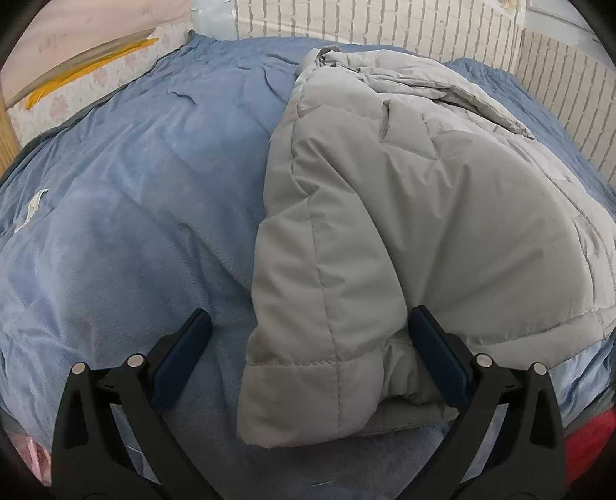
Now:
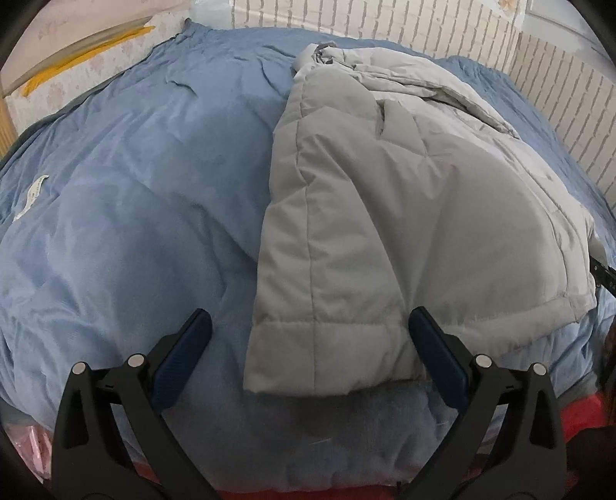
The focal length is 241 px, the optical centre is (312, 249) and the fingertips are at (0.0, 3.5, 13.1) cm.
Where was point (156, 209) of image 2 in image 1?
[143, 226]
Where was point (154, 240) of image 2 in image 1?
[138, 262]
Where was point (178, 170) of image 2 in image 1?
[171, 182]
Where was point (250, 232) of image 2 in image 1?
[241, 251]
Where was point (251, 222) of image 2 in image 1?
[243, 238]
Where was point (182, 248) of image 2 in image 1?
[168, 271]
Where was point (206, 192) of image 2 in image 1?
[196, 207]
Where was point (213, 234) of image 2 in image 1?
[201, 256]
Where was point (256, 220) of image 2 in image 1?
[249, 236]
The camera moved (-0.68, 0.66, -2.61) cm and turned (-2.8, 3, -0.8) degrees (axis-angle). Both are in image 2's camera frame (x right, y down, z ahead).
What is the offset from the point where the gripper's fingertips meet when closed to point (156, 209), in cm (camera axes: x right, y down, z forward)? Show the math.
Same point in image 1: (143, 226)
Lens distortion: too large to triangulate
Depth ≈ 18.1 cm
Right of the camera ≈ -14.0 cm
Down from the camera ≈ -3.6 cm
From the fingertips = (right, down, depth) - fingertips = (-14.0, -3.6, 18.1) - (0.0, 3.5, 13.1) = (-14.0, -7.1, 5.0) cm
Between the fingers? no
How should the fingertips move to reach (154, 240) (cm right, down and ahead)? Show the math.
Same point in image 1: (138, 262)
Lens distortion: too large to triangulate
Depth ≈ 16.3 cm
Right of the camera ≈ -12.7 cm
Down from the camera ≈ -0.7 cm
From the fingertips = (right, down, depth) - fingertips = (-12.7, -0.7, 16.3) - (0.0, 3.5, 13.1) = (-12.7, -4.2, 3.2) cm
Between the fingers? no
